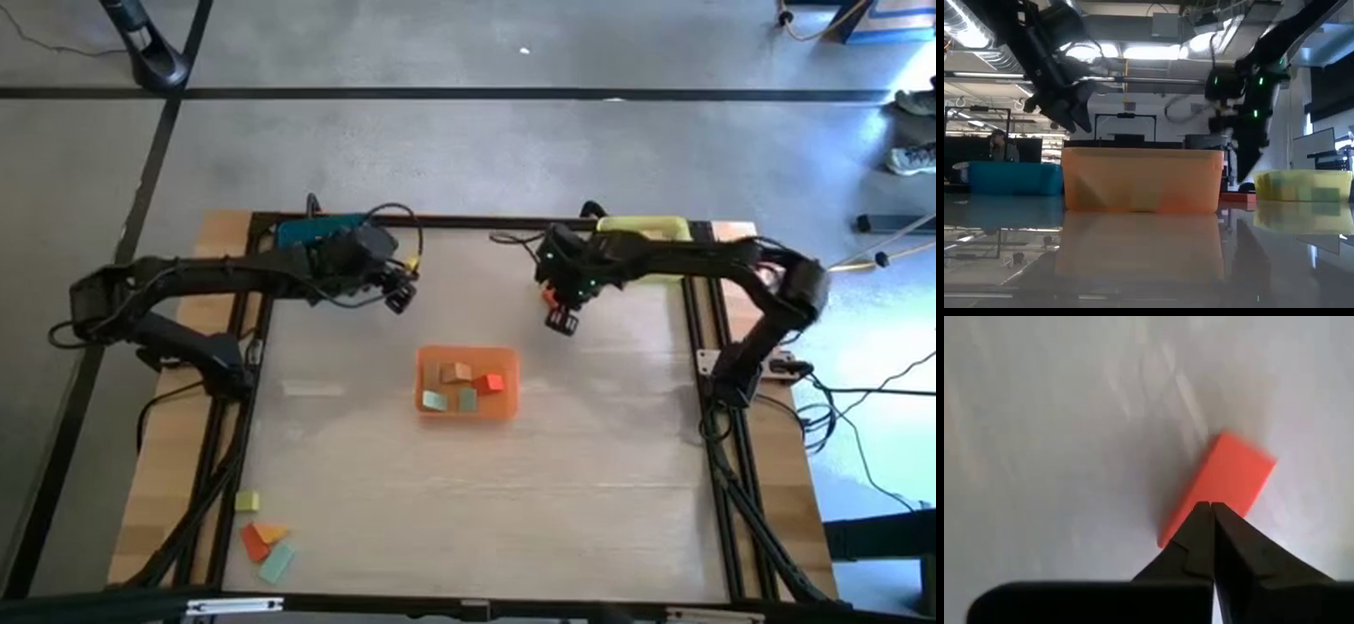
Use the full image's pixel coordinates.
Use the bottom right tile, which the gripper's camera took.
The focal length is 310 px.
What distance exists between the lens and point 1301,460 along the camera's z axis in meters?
0.15

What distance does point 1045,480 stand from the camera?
14.9cm

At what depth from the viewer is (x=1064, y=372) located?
14.6cm

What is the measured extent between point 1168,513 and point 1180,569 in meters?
0.09

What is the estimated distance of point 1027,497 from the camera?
150 millimetres

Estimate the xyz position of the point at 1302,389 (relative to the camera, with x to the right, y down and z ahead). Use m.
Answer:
(0.076, -0.040, 0.147)

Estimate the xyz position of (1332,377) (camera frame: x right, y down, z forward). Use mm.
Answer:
(92, -47, 146)

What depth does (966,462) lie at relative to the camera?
14.8 cm

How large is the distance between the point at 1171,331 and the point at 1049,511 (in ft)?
0.34

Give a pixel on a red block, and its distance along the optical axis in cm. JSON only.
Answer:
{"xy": [1220, 488], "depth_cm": 13.9}

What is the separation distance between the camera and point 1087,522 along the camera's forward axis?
0.15m

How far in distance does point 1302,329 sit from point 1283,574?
13.4 cm

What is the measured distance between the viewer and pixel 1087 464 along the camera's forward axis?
0.15 m

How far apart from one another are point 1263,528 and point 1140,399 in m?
0.09

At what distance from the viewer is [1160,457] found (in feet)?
0.49
